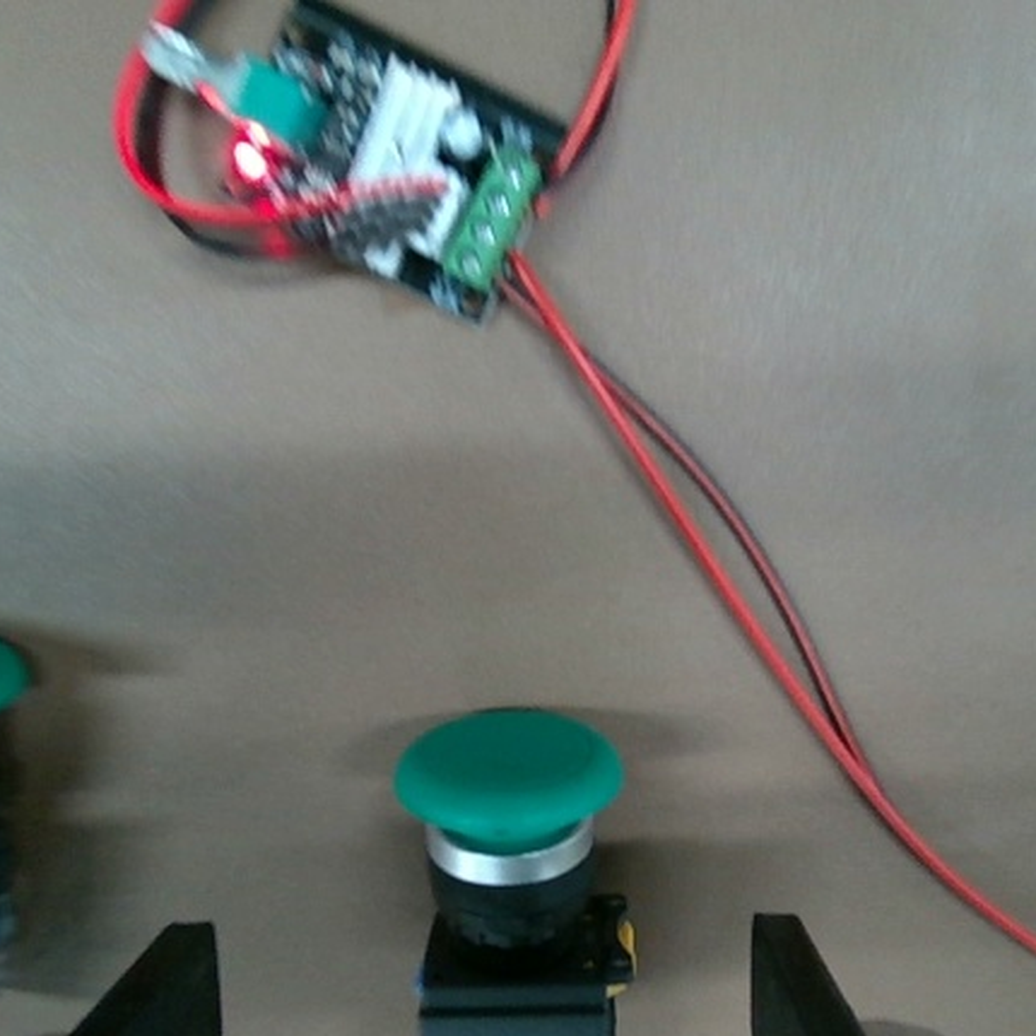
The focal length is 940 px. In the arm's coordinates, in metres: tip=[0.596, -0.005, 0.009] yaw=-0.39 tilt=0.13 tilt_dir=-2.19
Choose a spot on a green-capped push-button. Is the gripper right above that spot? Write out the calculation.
Green-capped push-button: pixel (509, 926)
Where the gripper would land: (488, 941)
Offset right in the picture ~ 0.005 m
Offset up in the picture ~ 0.007 m
Picture right, in the arm's axes = (cos(yaw), sin(yaw)) = (cos(-0.39), sin(-0.39)) = (0.925, -0.380)
Picture up, in the arm's axes = (-sin(yaw), cos(yaw)) = (0.380, 0.925)
Move = offset right * picture right + offset up * picture up = 0.005 * (0.925, -0.380) + 0.007 * (0.380, 0.925) = (0.007, 0.005) m
New position = tip + move = (0.596, -0.005) + (0.007, 0.005) = (0.603, 0.000) m
Length of the move = sqrt(0.007**2 + 0.005**2) = 0.009 m
Lined up (within 0.02 m)? 0.009 < 0.02, so yes
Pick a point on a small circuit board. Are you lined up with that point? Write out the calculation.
Small circuit board: pixel (372, 160)
Where the gripper would land: (488, 941)
Offset right in the picture ~ -0.015 m
Offset up in the picture ~ 0.131 m
Picture right, in the arm's axes = (cos(yaw), sin(yaw)) = (cos(-0.39), sin(-0.39)) = (0.925, -0.380)
Picture up, in the arm's axes = (-sin(yaw), cos(yaw)) = (0.380, 0.925)
Move = offset right * picture right + offset up * picture up = -0.015 * (0.925, -0.380) + 0.131 * (0.380, 0.925) = (0.036, 0.127) m
New position = tip + move = (0.596, -0.005) + (0.036, 0.127) = (0.632, 0.122) m
Length of the move = sqrt(0.036**2 + 0.127**2) = 0.132 m
Lined up (within 0.02 m)? 0.132 >= 0.02, so no
